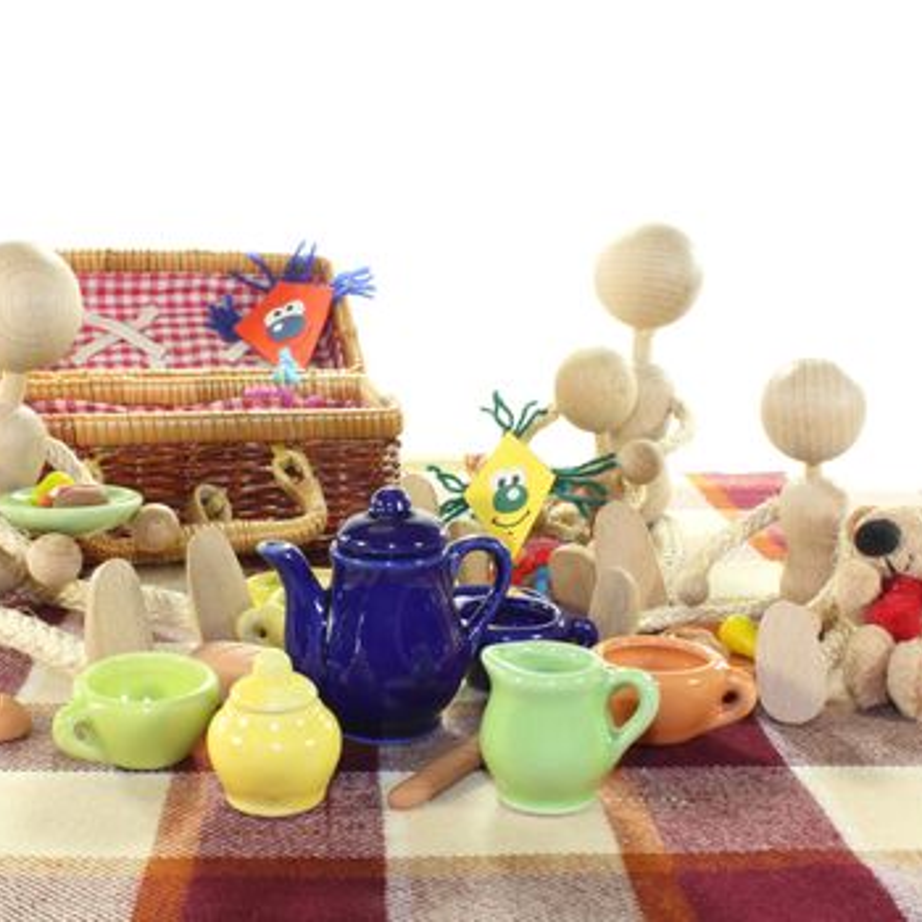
Which of these two is further from the camera: the blue ceramic teapot, the wooden doll figure seen at x=11, y=459?
The wooden doll figure.
Which of these two is further from the camera: the wicker picnic basket, the teddy bear?
The wicker picnic basket.
Which of these two is further from the camera: the yellow toy figure seen at x=520, y=483, the surface at x=127, y=335?
The surface at x=127, y=335.
Which of these two is further from the camera: the surface at x=46, y=327, the surface at x=219, y=338?
The surface at x=219, y=338.
